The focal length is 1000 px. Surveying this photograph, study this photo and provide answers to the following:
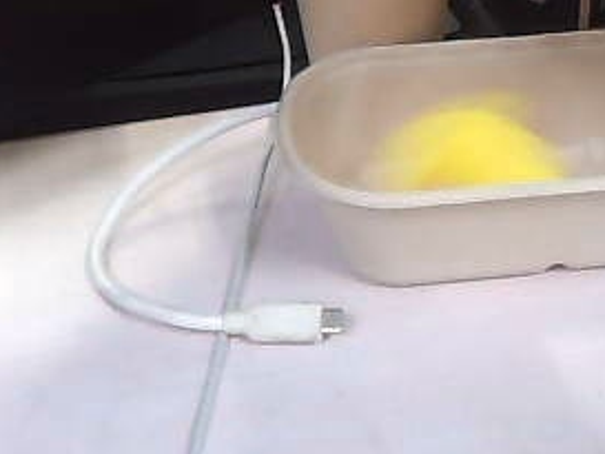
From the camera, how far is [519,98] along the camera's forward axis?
393 mm

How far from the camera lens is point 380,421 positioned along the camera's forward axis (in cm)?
29.8

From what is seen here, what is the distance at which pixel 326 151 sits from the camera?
37.8 centimetres

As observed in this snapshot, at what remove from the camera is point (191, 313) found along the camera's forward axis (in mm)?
343

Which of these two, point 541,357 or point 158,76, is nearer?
point 541,357

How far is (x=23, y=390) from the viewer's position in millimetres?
325

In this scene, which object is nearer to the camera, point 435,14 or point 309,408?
point 309,408

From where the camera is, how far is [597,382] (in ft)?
0.991

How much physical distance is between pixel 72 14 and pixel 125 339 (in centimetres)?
12.0

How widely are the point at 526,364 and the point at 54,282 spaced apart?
16.8cm

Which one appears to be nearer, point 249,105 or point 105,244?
point 105,244

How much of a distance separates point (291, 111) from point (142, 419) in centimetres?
11.7

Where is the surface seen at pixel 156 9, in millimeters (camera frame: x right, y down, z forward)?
(-56, -84, 394)

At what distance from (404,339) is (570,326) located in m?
0.055

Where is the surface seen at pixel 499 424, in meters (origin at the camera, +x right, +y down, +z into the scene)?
(0.057, 0.058, 0.292)

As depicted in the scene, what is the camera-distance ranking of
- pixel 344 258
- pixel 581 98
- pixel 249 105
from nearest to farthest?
pixel 344 258
pixel 581 98
pixel 249 105

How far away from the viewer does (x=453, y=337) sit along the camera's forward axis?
0.325 meters

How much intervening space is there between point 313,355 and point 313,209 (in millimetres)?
81

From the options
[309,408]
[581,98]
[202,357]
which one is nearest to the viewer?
[309,408]

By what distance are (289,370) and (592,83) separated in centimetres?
17.2

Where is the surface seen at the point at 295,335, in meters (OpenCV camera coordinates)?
(-0.002, 0.035, 0.326)

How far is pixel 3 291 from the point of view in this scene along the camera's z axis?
36.8 centimetres

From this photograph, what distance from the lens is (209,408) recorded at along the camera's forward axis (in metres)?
0.310
